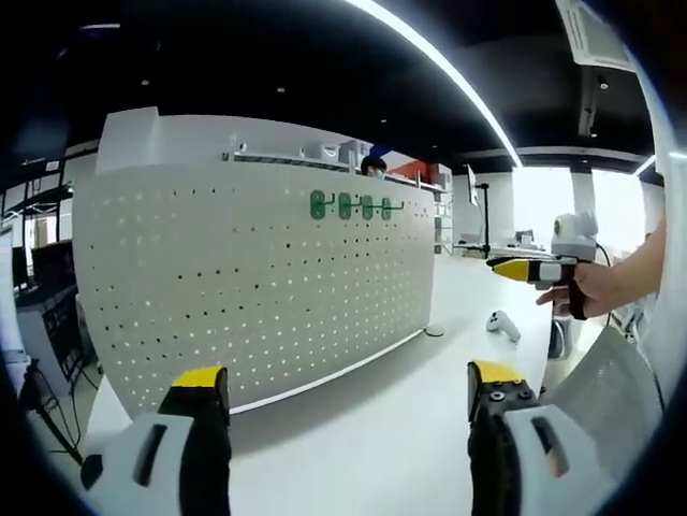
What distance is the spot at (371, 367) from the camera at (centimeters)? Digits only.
43.6

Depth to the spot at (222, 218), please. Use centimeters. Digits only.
25.2

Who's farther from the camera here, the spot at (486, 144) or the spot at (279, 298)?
spot at (486, 144)

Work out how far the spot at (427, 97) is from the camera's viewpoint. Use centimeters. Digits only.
237.5

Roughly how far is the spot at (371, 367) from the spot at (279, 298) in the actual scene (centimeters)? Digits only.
25.3

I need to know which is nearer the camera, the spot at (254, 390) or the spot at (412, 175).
spot at (254, 390)

